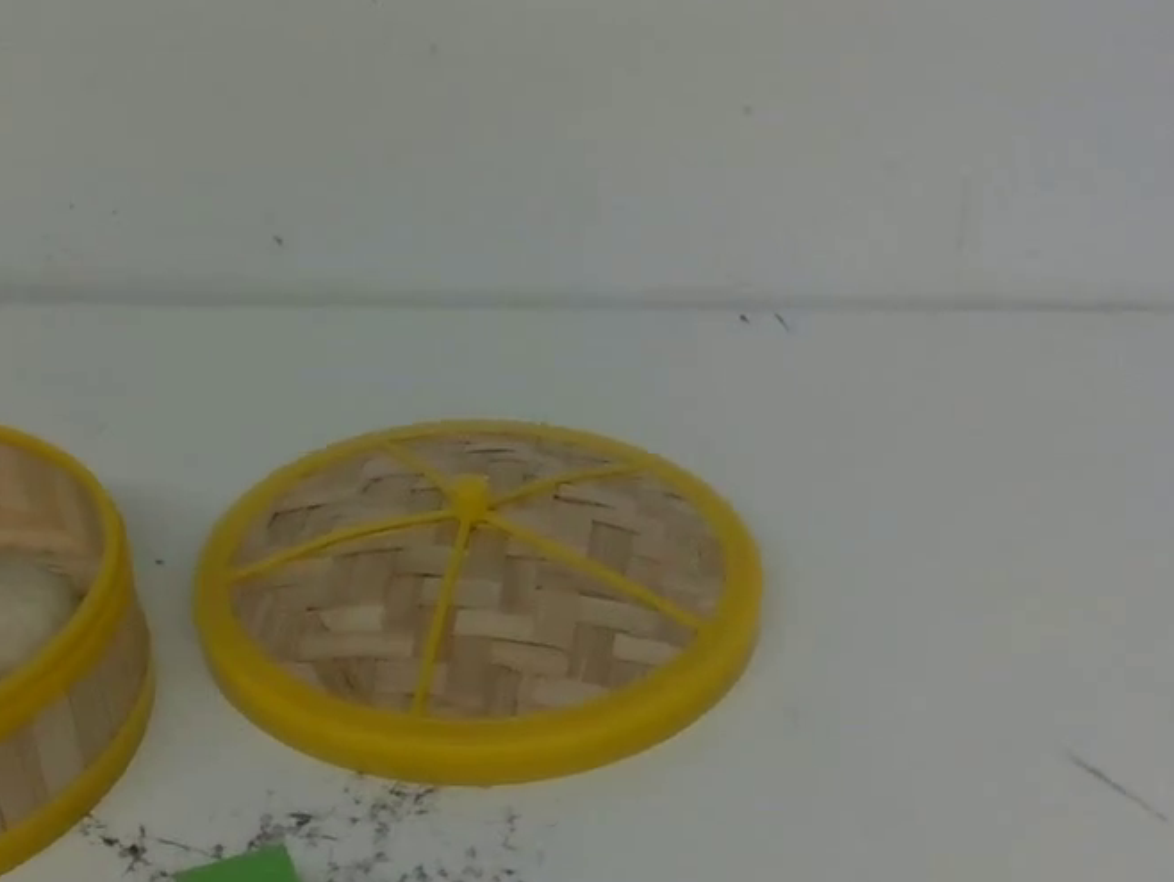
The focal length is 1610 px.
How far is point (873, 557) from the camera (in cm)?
64.3
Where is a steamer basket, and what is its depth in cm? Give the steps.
Pixel: (477, 586)
Edges: (197, 602), (759, 602)
Size in pixels = 759 - 197 = 562 px
Real size ≈ 21.1 cm
Depth = focal length * real size / size in pixels = 1610 * 21.1 / 562 = 60.4 cm
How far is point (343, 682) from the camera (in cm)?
57.0
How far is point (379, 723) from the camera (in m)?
0.553
